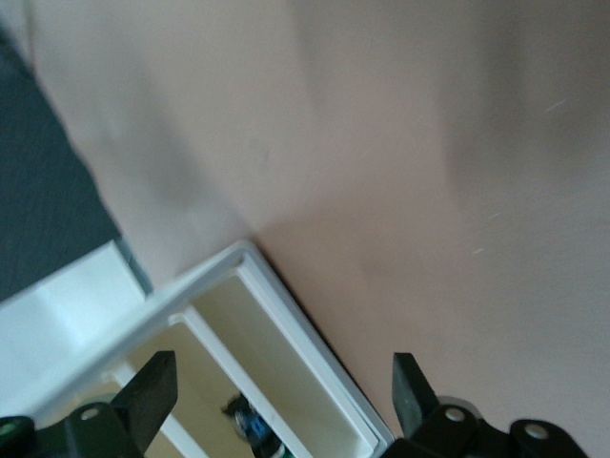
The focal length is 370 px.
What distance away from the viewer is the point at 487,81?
158mm

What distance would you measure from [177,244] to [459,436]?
49.5cm

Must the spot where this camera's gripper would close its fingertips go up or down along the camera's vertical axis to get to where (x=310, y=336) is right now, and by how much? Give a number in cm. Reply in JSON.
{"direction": "down", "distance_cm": 4.3}

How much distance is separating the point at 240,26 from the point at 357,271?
0.190 meters

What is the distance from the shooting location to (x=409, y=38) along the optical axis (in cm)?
17.0

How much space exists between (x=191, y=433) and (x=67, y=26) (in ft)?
1.425

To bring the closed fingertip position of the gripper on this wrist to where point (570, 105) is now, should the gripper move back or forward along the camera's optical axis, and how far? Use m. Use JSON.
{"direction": "back", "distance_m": 0.021}

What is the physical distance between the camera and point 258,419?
340 millimetres

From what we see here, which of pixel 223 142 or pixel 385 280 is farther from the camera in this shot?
pixel 223 142

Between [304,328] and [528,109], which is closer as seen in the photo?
[528,109]

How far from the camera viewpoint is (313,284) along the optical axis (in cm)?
34.6

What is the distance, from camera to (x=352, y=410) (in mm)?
393

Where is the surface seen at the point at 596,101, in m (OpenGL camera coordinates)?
(0.108, 0.049, -0.138)

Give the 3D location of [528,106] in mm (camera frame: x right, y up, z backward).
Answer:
(92, 53, -153)

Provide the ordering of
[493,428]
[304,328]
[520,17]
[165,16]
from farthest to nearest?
[304,328] → [165,16] → [520,17] → [493,428]

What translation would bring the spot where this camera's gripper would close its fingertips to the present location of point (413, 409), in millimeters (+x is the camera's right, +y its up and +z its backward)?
(45, 4, 43)

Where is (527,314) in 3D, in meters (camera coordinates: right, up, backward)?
(0.124, -0.046, -0.207)

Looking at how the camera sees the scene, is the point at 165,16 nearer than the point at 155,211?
Yes

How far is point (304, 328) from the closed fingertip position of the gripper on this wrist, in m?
0.215

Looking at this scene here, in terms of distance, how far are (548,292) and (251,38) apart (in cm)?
22.8

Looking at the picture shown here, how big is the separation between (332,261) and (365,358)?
113mm

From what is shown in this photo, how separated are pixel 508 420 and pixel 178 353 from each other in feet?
0.888

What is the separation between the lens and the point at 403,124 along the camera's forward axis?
196mm

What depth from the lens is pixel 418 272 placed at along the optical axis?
24.6 centimetres

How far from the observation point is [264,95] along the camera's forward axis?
25.4cm

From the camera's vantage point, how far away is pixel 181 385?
33.1 cm

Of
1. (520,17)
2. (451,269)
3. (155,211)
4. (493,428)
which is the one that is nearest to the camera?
(493,428)
